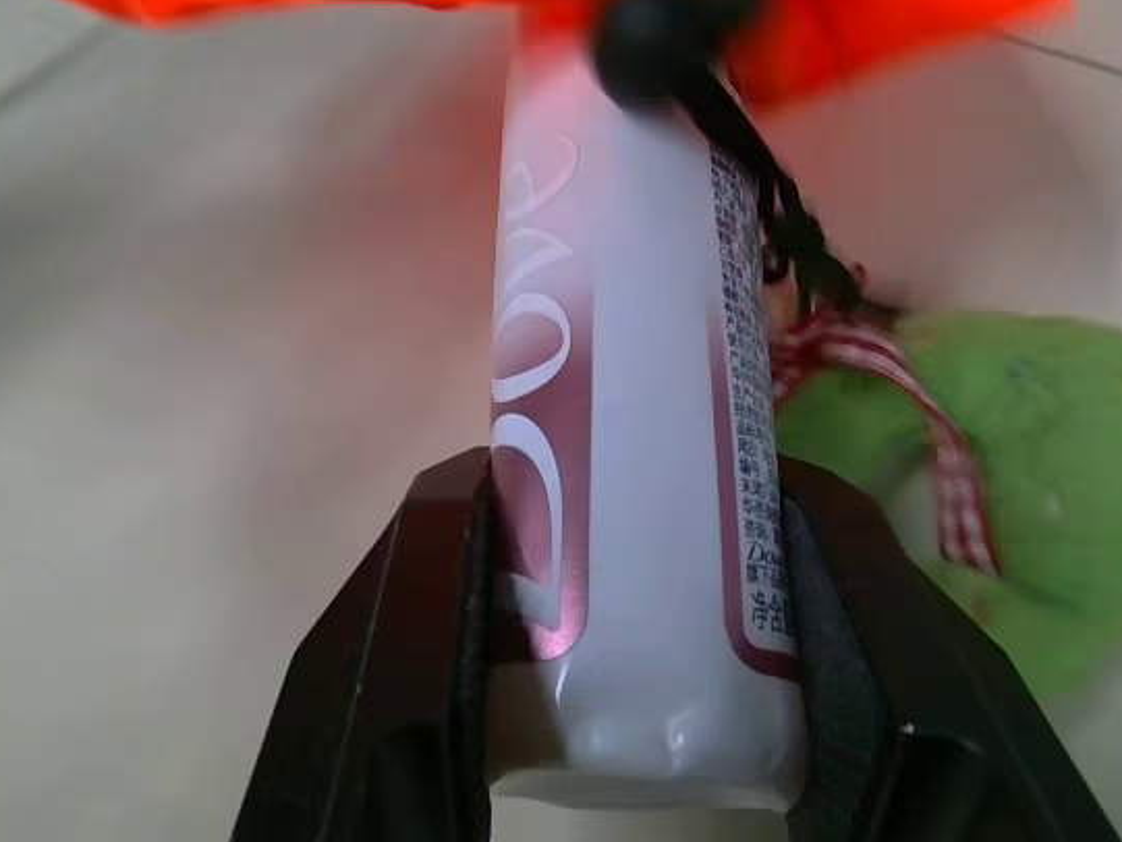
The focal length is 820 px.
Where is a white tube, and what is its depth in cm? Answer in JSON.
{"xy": [627, 515], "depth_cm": 7.4}
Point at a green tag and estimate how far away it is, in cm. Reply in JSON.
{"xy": [1060, 471], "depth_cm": 11.6}
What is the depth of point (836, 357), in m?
0.129
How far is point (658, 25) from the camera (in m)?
0.091
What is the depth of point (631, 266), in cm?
8.7
